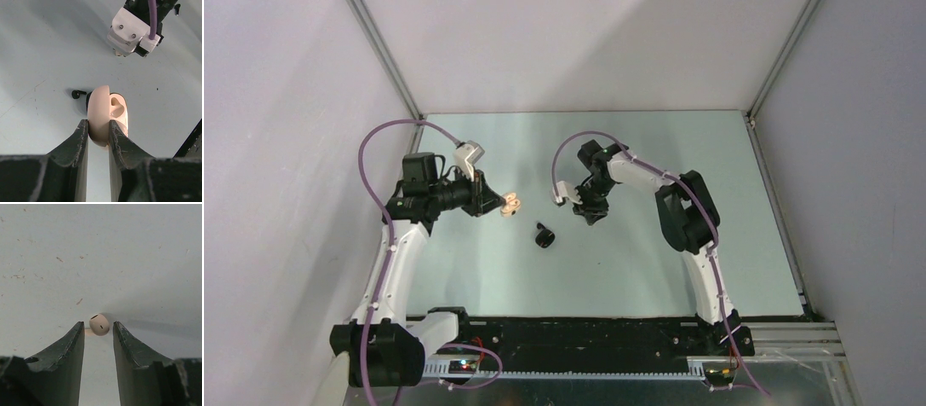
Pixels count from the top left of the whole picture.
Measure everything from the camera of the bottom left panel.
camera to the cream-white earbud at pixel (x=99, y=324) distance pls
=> Maybe 15.7 cm.
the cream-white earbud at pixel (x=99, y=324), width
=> Around 1.9 cm across.
